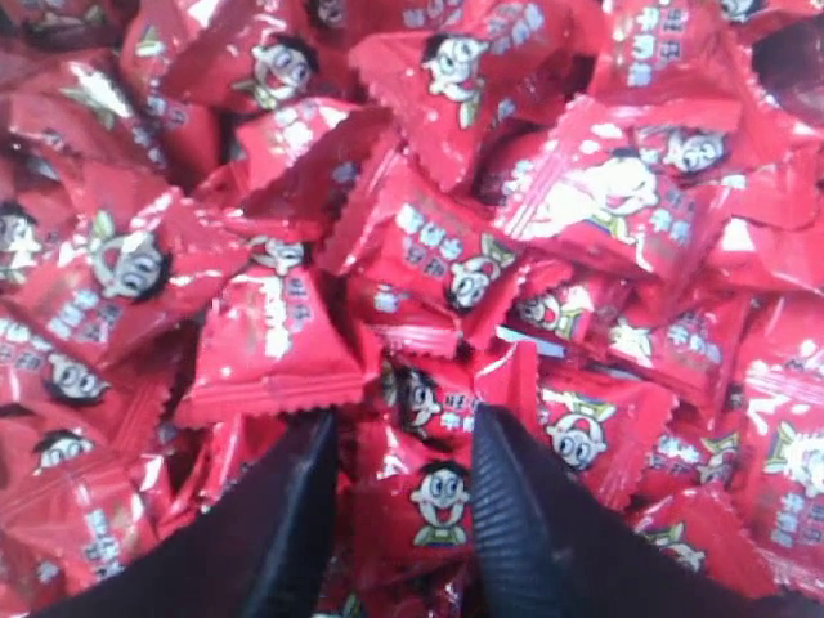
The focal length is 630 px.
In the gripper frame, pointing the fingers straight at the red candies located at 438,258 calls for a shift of 1 cm to the right and 4 cm up.
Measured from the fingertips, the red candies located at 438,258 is 4 cm away.
